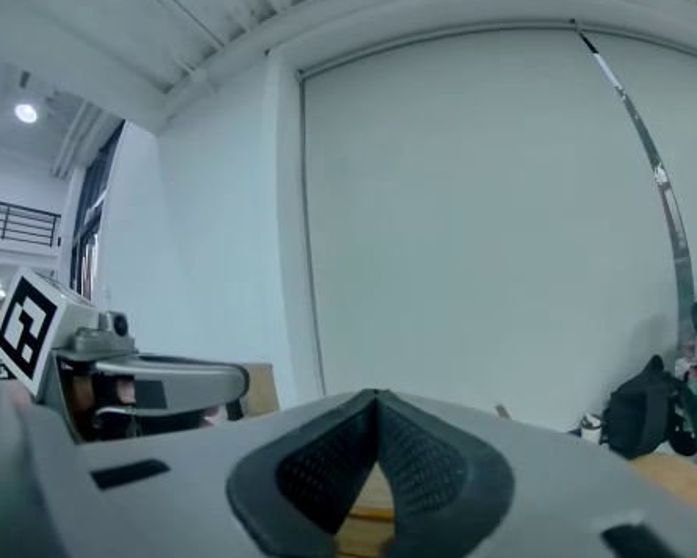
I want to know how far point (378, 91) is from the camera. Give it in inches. 40.3 in.
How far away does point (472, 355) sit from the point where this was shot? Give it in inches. 31.6 in.
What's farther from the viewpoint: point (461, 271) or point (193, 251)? Point (193, 251), it's more distant.
